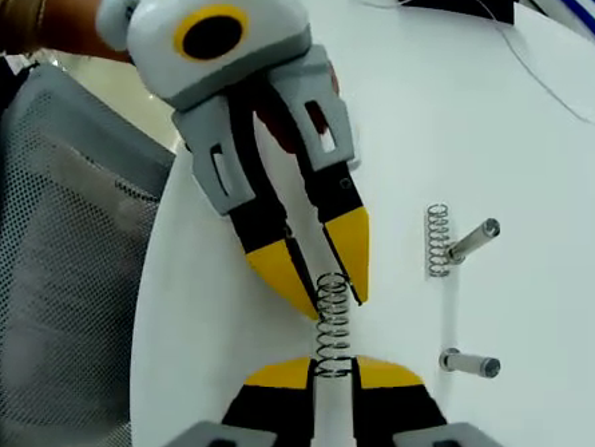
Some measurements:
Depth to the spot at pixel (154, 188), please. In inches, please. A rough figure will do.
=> 10
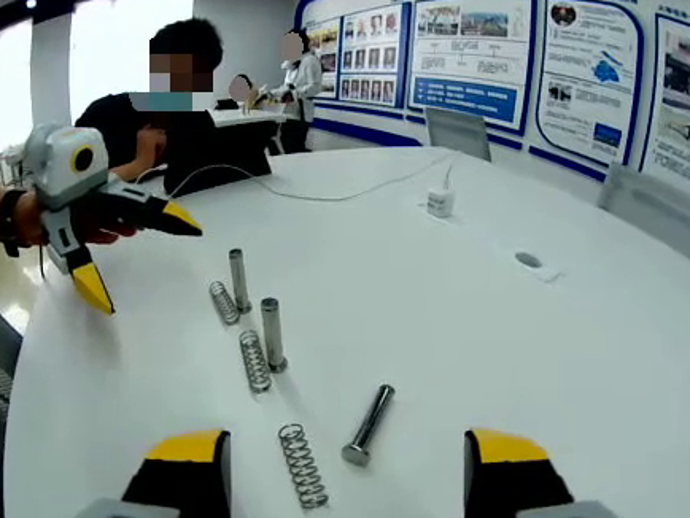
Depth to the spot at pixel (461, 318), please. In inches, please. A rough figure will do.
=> 12
